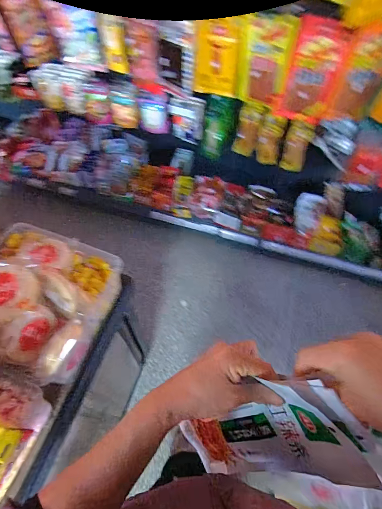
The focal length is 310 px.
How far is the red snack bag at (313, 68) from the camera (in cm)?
104.5
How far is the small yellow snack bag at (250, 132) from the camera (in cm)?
130.7
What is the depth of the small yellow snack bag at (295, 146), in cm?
130.8
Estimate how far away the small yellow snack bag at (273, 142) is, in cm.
129.6
